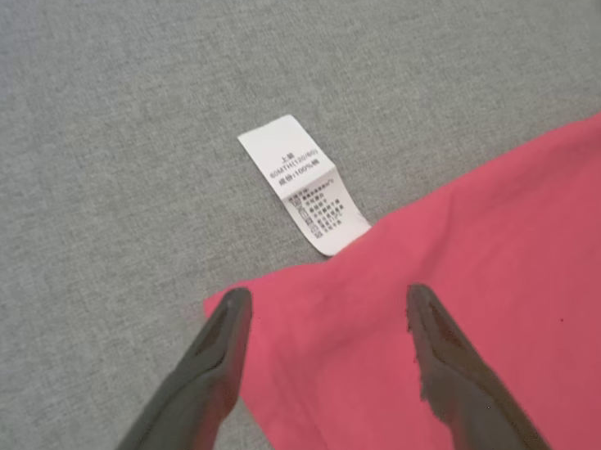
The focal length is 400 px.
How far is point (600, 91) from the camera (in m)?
0.210
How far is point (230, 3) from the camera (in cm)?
17.5
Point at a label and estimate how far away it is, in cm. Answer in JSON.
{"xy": [304, 185], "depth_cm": 15.7}
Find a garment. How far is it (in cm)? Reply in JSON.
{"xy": [541, 278], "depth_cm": 17.4}
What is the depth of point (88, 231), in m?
0.144
